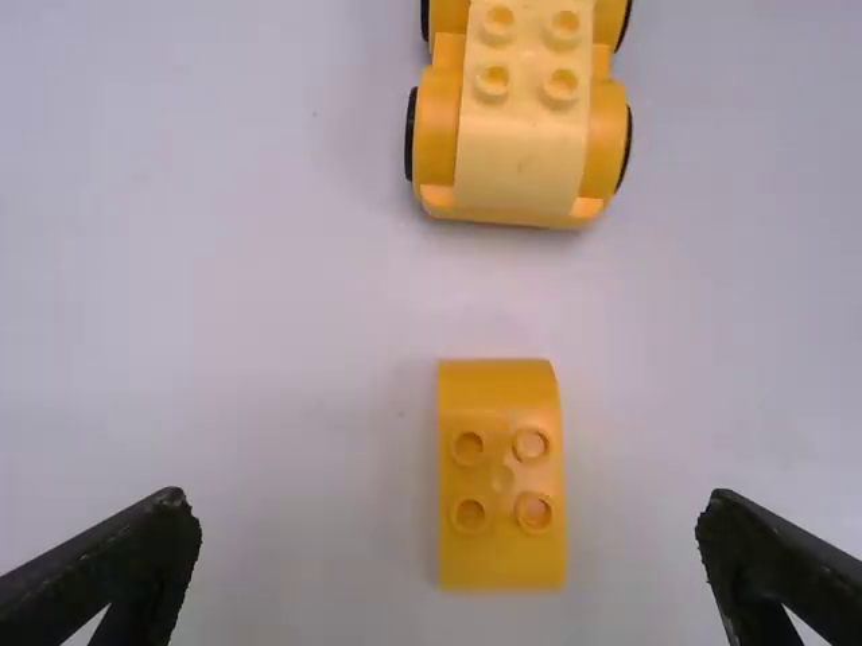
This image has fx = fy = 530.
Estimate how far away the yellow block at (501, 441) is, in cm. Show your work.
Real size ≈ 5.7 cm
Opposite edges: (501, 361), (503, 589)
Size in pixels = √((503 - 501)² + (589 - 361)²) = 228 px
Depth = focal length × real size / size in pixels = 530 × 5.7 / 228 = 13.2 cm
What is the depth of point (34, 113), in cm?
17.0
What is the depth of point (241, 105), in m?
0.17
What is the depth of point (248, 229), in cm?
16.3
